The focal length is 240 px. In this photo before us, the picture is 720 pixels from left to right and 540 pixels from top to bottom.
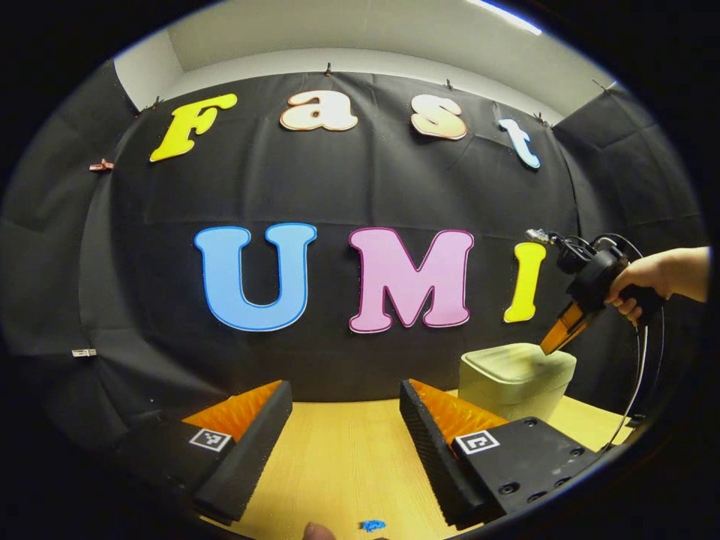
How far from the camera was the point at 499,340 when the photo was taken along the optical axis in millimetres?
643

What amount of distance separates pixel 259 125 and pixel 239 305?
613 mm

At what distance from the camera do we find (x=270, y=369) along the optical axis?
59.9 cm

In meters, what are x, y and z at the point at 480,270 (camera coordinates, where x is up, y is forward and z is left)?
(0.001, 0.637, -0.350)

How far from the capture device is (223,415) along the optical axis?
0.259 feet

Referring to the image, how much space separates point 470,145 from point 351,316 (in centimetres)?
73.2

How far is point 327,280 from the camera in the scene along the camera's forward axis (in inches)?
23.16

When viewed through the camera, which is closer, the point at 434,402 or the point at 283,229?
the point at 434,402

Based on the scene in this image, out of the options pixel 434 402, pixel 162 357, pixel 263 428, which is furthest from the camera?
pixel 162 357

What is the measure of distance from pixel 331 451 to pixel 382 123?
3.407 feet

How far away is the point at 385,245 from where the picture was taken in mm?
603

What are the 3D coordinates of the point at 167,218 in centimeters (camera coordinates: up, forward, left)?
(17.7, 52.0, 55.7)

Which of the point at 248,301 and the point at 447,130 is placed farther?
the point at 447,130

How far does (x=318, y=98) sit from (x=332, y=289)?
2.345 ft

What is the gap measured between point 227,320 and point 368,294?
0.37 meters

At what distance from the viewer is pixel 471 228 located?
0.63m

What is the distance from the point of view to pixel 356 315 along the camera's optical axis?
60.0 centimetres

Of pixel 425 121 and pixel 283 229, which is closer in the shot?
pixel 283 229

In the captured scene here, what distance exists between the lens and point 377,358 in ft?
2.06

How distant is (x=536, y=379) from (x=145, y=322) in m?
0.96

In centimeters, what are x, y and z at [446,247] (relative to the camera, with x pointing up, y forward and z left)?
(7.2, 62.5, -23.7)

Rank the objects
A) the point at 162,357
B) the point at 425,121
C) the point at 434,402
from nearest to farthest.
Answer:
the point at 434,402 < the point at 162,357 < the point at 425,121

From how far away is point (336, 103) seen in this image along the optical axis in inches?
23.72
